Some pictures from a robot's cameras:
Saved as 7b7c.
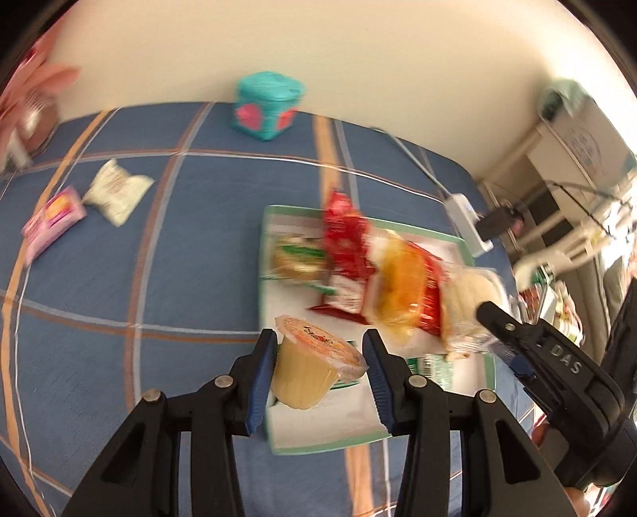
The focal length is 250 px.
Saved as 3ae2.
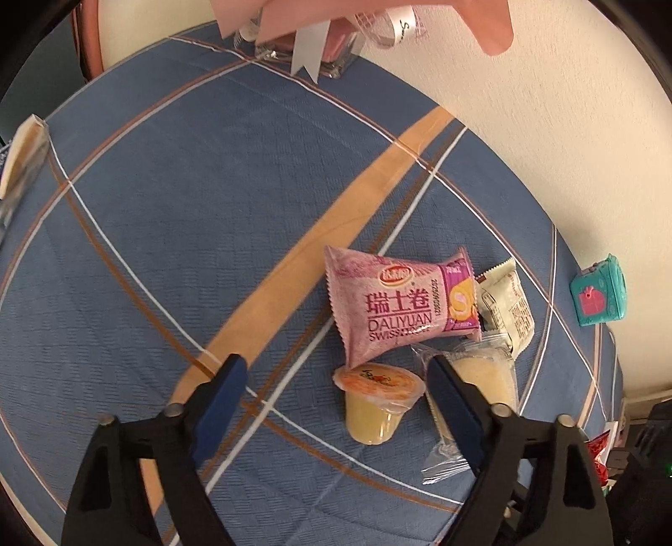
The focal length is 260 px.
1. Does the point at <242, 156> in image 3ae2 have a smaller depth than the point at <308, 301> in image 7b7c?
Yes
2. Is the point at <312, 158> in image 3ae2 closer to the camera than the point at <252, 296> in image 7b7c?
Yes
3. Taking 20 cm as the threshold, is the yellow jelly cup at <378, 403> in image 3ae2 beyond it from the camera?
No
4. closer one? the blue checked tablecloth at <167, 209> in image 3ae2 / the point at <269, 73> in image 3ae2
The blue checked tablecloth at <167, 209> in image 3ae2
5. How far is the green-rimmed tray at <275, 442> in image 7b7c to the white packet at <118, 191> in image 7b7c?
~31.4 cm
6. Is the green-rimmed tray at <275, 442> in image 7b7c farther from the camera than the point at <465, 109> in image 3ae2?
No
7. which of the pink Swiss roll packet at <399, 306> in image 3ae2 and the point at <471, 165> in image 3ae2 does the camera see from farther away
The point at <471, 165> in image 3ae2
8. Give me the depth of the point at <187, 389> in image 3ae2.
~11.5 cm
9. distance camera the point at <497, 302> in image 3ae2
~17.0 cm
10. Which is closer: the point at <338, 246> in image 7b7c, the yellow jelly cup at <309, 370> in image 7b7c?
The yellow jelly cup at <309, 370> in image 7b7c
